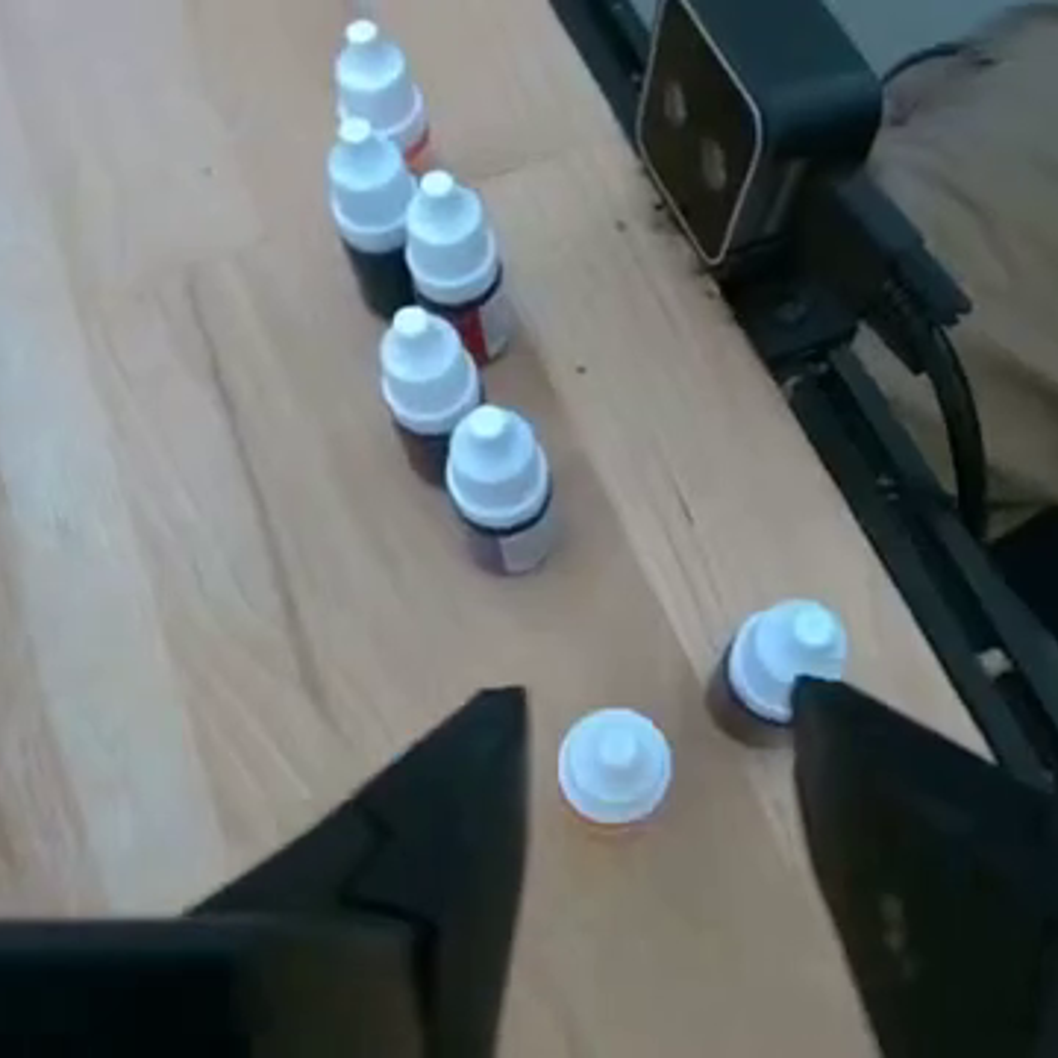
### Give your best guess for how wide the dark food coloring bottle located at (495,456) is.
Just about 1.7 cm.

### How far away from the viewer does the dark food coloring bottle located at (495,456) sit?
Around 15.4 cm.

